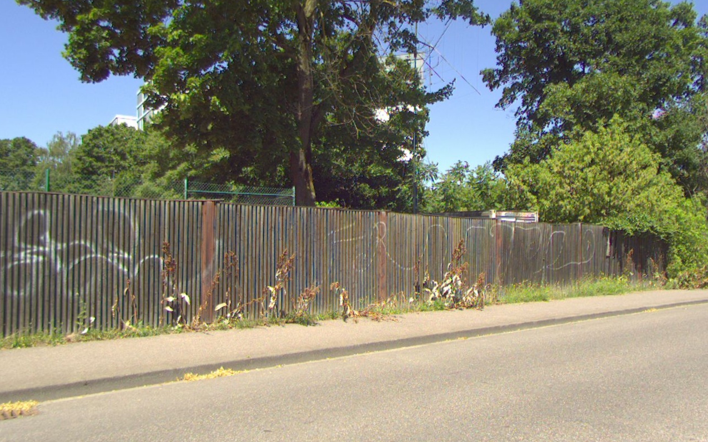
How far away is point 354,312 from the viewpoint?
10.5 metres

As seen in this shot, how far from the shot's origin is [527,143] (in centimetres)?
2911

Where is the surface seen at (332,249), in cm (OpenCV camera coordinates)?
(-45, 55, 1091)

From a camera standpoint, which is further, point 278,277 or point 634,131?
point 634,131

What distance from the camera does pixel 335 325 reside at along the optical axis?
30.3ft

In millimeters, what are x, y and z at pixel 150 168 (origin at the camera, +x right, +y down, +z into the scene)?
(-18082, -4466, 47576)

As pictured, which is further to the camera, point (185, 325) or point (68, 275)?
point (185, 325)

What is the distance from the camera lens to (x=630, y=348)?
823 centimetres

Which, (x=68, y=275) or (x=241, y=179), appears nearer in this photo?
(x=68, y=275)

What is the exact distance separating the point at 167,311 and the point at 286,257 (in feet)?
6.89

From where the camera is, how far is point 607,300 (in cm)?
1410

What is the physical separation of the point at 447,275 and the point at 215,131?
8.56 m

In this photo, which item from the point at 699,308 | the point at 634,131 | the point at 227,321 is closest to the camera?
the point at 227,321

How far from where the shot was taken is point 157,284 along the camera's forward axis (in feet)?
28.2

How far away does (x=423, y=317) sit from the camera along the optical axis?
10313mm

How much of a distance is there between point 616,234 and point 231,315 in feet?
46.3

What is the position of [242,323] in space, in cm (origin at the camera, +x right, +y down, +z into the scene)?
(-187, 165, 900)

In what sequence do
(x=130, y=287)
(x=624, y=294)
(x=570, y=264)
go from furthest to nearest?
1. (x=570, y=264)
2. (x=624, y=294)
3. (x=130, y=287)

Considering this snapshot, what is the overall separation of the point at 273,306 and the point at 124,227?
2.96 m

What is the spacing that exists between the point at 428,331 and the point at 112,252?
5.17 metres

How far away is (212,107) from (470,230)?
25.5ft

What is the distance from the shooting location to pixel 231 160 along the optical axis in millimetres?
20666

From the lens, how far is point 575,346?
838cm
